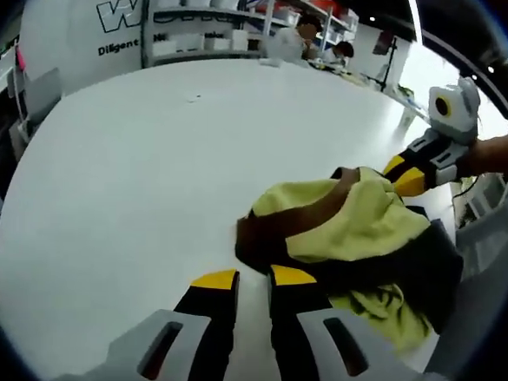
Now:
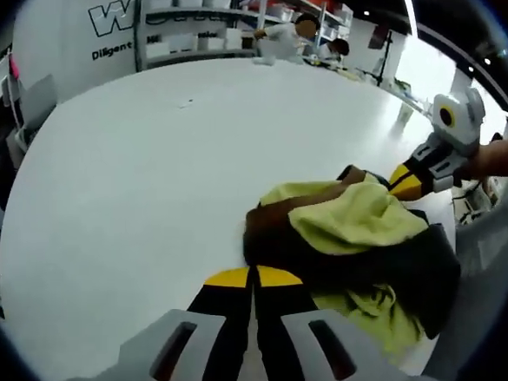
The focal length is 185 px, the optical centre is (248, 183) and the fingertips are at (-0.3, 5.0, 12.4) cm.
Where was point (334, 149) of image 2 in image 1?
[337, 148]
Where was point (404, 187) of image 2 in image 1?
[407, 179]
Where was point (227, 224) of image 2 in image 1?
[222, 223]
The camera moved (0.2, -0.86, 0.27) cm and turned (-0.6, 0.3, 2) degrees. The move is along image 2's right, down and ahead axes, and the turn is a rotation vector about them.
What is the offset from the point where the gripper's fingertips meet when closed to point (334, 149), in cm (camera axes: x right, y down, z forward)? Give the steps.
In image 1: (337, 148)
Lens distortion: small
Without the rotation = (337, 148) rotated by (0.6, -0.3, -2) degrees = (335, 143)
Parallax in y = 143 - 149 = -6 px, too small to triangulate
Depth by eye ≈ 28.0 cm
Right of the camera ≈ 14.4 cm
Down from the camera ≈ -5.6 cm
From the fingertips = (right, down, depth) - fingertips = (14.4, -5.6, 28.0) - (-0.3, 5.0, 12.4) = (14.7, -10.6, 15.6) cm
If I closed now, would that point be between the fingertips? no
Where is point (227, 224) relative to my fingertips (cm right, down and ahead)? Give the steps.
In image 1: (222, 223)
Lens distortion: small
Without the rotation = (222, 223) rotated by (0.6, -0.3, -2) degrees = (222, 222)
Parallax in x = 222 - 227 = -5 px, too small to triangulate
Depth by eye ≈ 16.7 cm
Right of the camera = (x - centre x) · depth / focal length = (227 - 248) · 16.7 / 185 = -1.9 cm
Down from the camera = (y - centre y) · depth / focal length = (224 - 183) · 16.7 / 185 = 3.7 cm
From the fingertips = (right, down, depth) - fingertips = (-1.9, 3.7, 16.7) - (-0.3, 5.0, 12.4) = (-1.6, -1.3, 4.3) cm
If I closed now, would that point be between the fingertips? no
